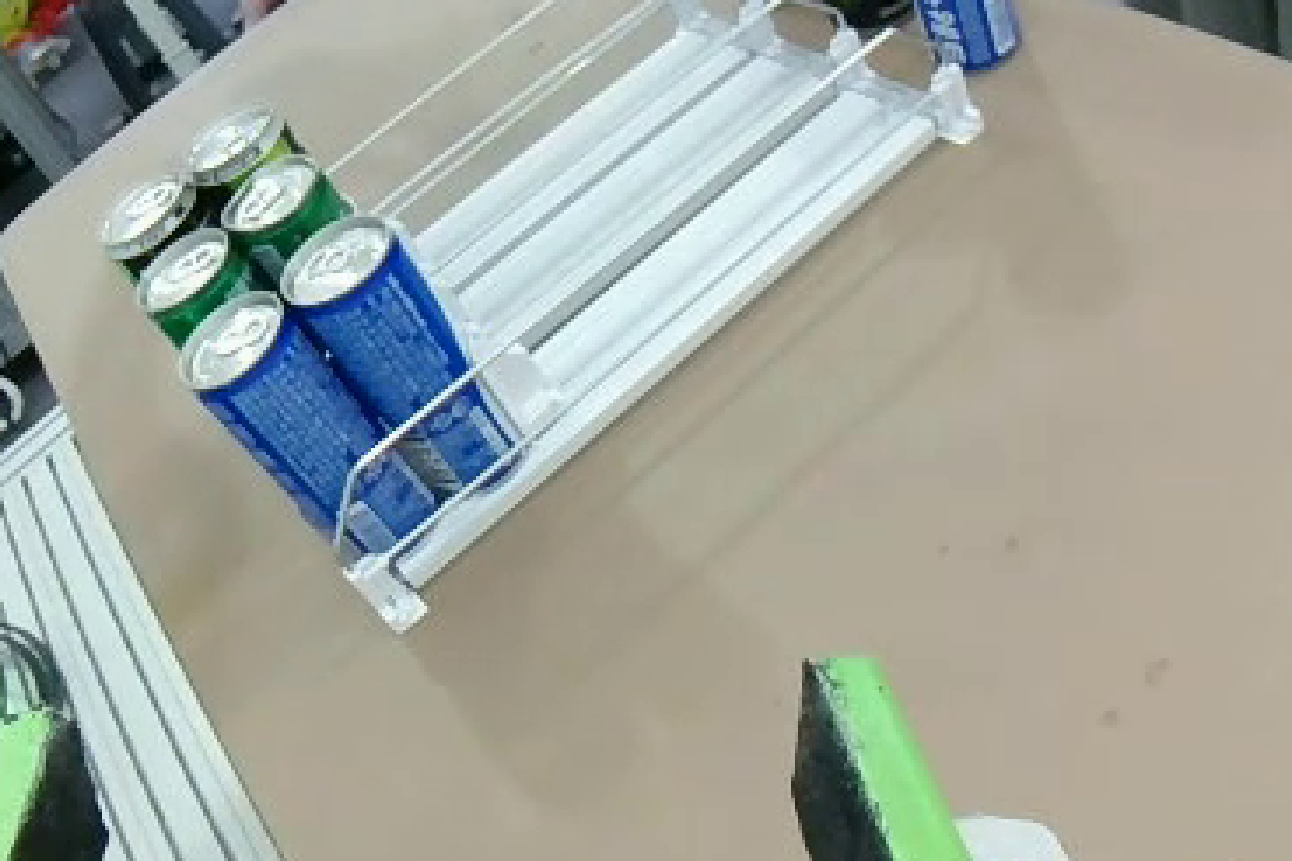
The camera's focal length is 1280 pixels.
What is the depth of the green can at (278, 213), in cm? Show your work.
Physical size ≈ 4.6 cm
Edge pixels: (244, 245), (319, 177)
Size in the image = sqrt((319 - 244)^2 + (245 - 177)^2) = 101 px
Distance = focal length * physical size / size in the image = 1280 * 4.6 / 101 = 58.3 cm
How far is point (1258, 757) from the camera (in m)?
0.348
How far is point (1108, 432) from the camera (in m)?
0.457
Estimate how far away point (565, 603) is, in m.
0.525
